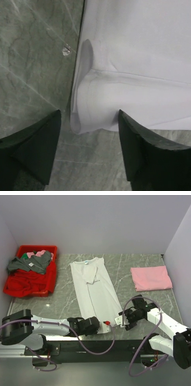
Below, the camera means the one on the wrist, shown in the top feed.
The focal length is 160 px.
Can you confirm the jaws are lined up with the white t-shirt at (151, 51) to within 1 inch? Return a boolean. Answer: False
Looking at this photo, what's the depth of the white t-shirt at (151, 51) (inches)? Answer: The camera is 6.4 inches from the white t-shirt at (151, 51).
